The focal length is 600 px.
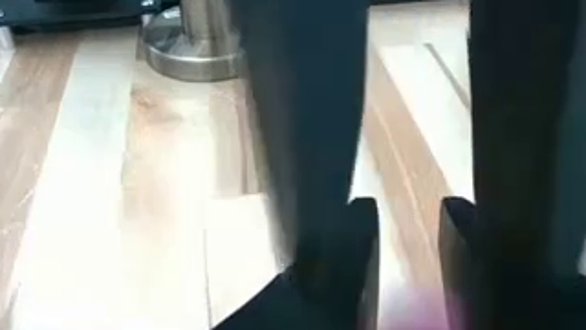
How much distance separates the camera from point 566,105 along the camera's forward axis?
0.209ft

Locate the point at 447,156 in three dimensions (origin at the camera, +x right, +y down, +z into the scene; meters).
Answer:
(0.092, -0.005, 0.345)

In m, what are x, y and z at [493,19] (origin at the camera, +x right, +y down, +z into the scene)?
(0.032, -0.023, 0.090)

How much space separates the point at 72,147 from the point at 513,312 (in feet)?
1.10

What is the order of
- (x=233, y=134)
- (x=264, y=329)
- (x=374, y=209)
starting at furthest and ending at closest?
(x=233, y=134) > (x=374, y=209) > (x=264, y=329)

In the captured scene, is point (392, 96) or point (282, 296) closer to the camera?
point (282, 296)

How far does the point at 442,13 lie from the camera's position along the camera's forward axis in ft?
1.60

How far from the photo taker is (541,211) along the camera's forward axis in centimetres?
6.6

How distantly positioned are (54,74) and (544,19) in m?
0.41

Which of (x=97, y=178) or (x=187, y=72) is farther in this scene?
(x=187, y=72)

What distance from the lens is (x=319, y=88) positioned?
0.222ft

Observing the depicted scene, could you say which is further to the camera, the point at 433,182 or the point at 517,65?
the point at 433,182

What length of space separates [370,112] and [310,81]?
12.54 inches

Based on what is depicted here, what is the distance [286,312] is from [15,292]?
25.4 cm

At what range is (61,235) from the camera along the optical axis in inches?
12.24

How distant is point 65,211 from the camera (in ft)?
1.06

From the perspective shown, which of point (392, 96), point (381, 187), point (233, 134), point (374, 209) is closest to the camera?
point (374, 209)

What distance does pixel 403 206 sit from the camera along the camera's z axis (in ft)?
1.03

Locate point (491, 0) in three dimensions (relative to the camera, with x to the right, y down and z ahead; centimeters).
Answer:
(3.3, -2.7, 9.3)

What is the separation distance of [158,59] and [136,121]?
61 mm

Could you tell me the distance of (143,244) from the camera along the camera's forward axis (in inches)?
11.94

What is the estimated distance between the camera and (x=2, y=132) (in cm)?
38.1

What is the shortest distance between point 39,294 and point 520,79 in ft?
0.85
